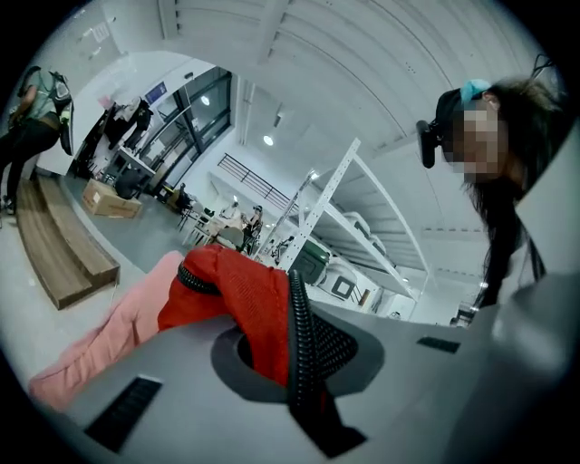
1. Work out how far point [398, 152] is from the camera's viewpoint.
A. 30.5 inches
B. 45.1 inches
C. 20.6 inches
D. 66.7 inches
B
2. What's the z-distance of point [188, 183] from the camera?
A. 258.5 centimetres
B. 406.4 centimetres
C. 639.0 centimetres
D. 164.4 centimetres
B
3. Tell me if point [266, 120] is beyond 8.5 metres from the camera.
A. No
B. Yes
A
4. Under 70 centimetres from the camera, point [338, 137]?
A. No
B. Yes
A
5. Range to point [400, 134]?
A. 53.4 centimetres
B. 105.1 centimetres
B
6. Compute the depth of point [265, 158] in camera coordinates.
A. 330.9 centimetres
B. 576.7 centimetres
B
